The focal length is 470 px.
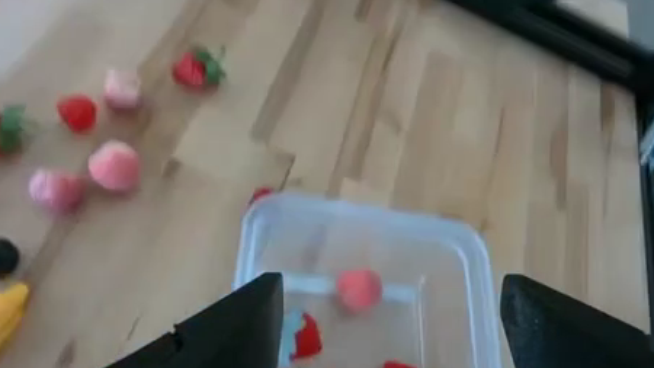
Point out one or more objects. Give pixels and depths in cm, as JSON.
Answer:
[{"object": "tupperware", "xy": [465, 259], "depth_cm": 32.9}]

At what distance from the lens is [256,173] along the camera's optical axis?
1.244 ft

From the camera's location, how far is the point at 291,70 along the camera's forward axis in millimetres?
440

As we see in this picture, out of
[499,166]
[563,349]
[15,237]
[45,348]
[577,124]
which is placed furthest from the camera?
[577,124]

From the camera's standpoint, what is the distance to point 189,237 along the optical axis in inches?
13.42

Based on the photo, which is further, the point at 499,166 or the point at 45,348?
the point at 499,166

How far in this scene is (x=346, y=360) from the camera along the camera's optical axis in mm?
327

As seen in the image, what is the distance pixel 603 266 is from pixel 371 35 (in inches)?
12.74

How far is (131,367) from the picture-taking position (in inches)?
2.48

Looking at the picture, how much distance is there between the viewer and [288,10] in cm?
47.3

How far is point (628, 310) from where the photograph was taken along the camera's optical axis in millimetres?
416

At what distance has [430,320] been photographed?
35.9cm

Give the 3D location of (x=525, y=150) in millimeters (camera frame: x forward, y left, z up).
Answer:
(476, -204, 34)

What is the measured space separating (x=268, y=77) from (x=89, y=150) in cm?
15.9

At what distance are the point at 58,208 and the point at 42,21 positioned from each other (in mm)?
171

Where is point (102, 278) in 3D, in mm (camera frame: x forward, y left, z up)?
(312, 147, -62)

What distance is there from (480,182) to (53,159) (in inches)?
13.86

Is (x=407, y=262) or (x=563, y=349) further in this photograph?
(x=407, y=262)
